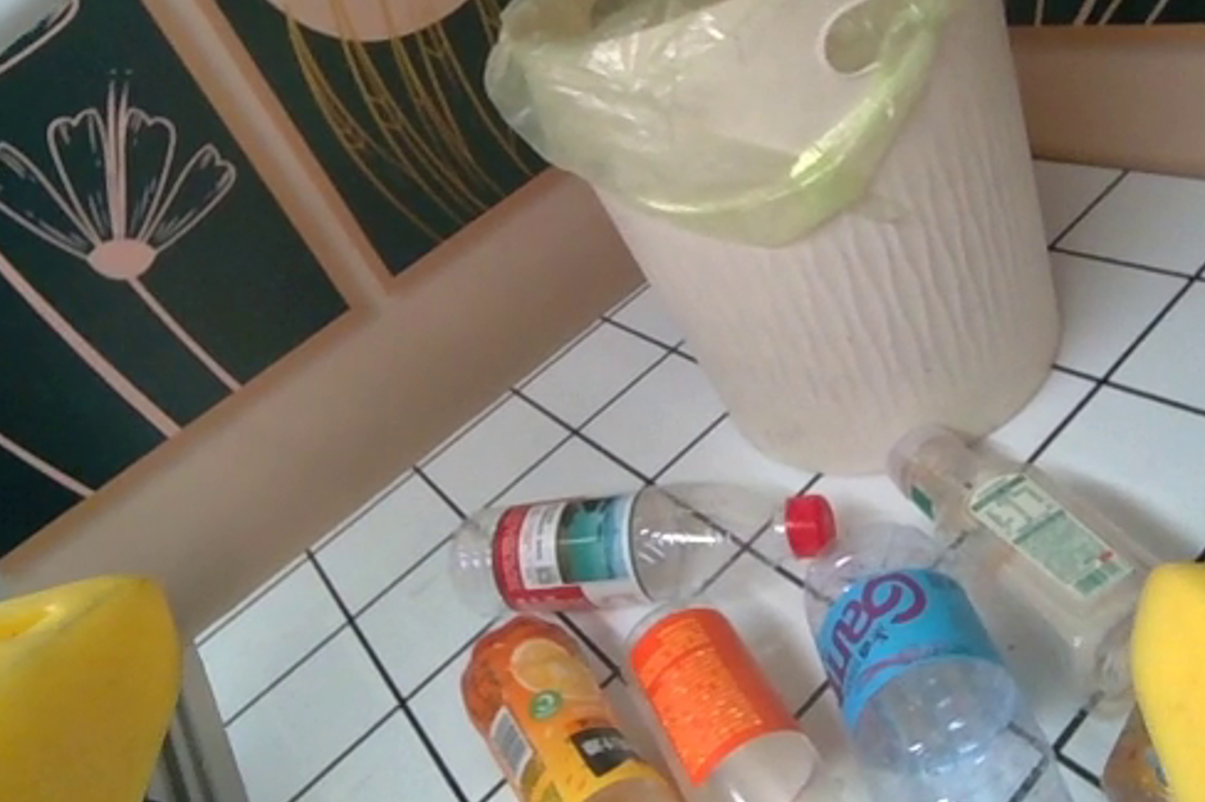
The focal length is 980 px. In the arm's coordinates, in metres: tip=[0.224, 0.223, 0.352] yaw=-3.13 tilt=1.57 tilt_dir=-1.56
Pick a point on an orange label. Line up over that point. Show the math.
Orange label: pixel (711, 696)
Where the gripper would land: below the image
Error right in the image ≈ -0.083 m
Error up in the image ≈ 0.222 m
Image right, in the arm's axes = (cos(yaw), sin(yaw)) = (cos(-3.13), sin(-3.13)) = (-1.000, -0.012)
Image up, in the arm's axes = (-sin(yaw), cos(yaw)) = (0.012, -1.000)
Move = error right * image right + error up * image up = -0.083 * (-1.000, -0.012) + 0.222 * (0.012, -1.000) = (0.086, -0.221) m
New position = tip + move = (0.224, 0.223) + (0.086, -0.221) = (0.310, 0.002) m
Distance to move = sqrt(0.086^2 + (-0.221)^2) = 0.237 m
Lined up to begin with (within 0.02 m)? 0.237 >= 0.02, so no
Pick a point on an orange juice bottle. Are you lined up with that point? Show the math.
Orange juice bottle: pixel (585, 785)
Where the gripper would land: below the image
Error right in the image ≈ -0.141 m
Error up in the image ≈ 0.196 m
Image right, in the arm's axes = (cos(yaw), sin(yaw)) = (cos(-3.13), sin(-3.13)) = (-1.000, -0.012)
Image up, in the arm's axes = (-sin(yaw), cos(yaw)) = (0.012, -1.000)
Move = error right * image right + error up * image up = -0.141 * (-1.000, -0.012) + 0.196 * (0.012, -1.000) = (0.143, -0.194) m
New position = tip + move = (0.224, 0.223) + (0.143, -0.194) = (0.367, 0.029) m
Distance to move = sqrt(0.143^2 + (-0.194)^2) = 0.241 m
Lined up (within 0.02 m)? 0.241 >= 0.02, so no
